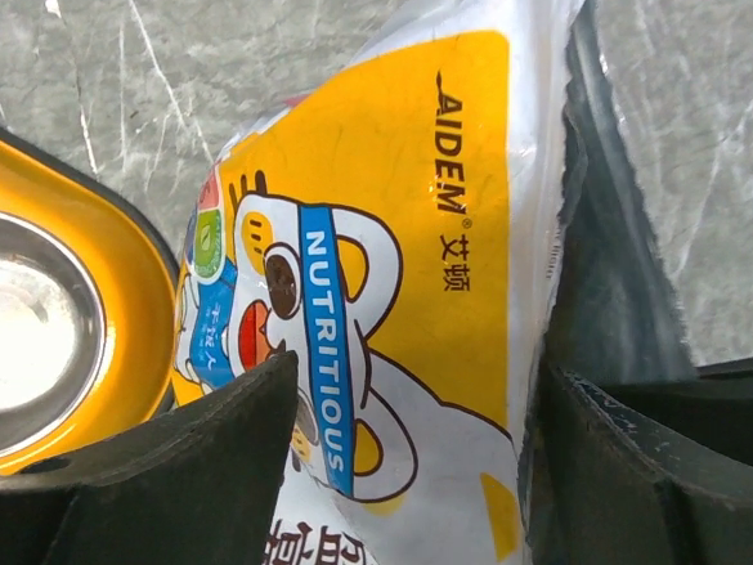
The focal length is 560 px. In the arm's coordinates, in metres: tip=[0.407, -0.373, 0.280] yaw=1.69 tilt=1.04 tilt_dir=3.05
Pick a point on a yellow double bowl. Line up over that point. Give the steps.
Yellow double bowl: pixel (35, 261)
Going straight down, the gripper lands at: (418, 368)
Error right in the picture ≈ -0.166 m
Error up in the picture ≈ 0.059 m
Picture right, in the arm's axes = (cos(yaw), sin(yaw)) = (cos(1.69), sin(1.69)) = (-0.119, 0.993)
Picture up, in the arm's axes = (-sin(yaw), cos(yaw)) = (-0.993, -0.119)
Move = error right × picture right + error up × picture up = -0.166 × (-0.119, 0.993) + 0.059 × (-0.993, -0.119) = (-0.039, -0.172) m
Goal = tip + move = (0.407, -0.373) + (-0.039, -0.172) = (0.368, -0.545) m
Length of the move = √((-0.039)² + (-0.172)²) = 0.176 m
Lined up to begin with (within 0.02 m)? 0.176 ≥ 0.02, so no
